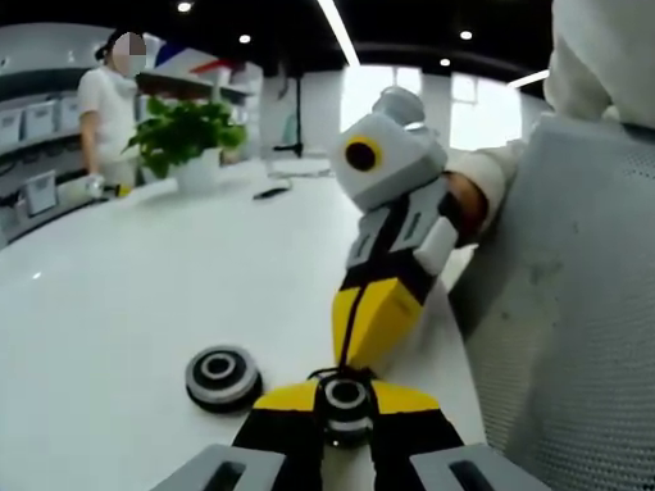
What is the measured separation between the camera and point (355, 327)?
13.2 cm

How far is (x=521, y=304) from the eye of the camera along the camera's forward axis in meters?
0.160

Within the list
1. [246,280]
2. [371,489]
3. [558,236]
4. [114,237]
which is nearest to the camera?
[371,489]

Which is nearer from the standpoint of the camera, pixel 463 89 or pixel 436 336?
pixel 436 336

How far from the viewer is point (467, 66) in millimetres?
3868

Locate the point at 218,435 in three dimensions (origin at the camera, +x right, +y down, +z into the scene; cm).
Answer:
(-5.7, 9.5, 10.6)

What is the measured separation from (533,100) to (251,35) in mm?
5509

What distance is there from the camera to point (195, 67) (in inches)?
116.55

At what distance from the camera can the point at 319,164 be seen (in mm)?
1356

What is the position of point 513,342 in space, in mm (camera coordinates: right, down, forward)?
(129, 67, 149)

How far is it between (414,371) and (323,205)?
420 millimetres

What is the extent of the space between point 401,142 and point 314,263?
0.166 meters

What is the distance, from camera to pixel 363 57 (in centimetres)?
441.2

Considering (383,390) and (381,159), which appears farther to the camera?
(381,159)

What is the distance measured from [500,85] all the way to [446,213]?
5.974 m

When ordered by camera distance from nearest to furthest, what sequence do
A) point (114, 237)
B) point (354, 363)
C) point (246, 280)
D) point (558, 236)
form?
point (354, 363) → point (558, 236) → point (246, 280) → point (114, 237)

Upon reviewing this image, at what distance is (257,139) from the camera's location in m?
4.307

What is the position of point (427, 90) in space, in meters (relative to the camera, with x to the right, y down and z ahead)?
(1.878, -3.026, 4.410)

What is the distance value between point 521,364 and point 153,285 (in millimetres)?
332

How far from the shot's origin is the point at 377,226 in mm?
195

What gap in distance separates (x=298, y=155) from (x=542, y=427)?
221.2cm

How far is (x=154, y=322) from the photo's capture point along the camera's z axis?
0.618 ft

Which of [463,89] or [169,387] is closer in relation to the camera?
[169,387]
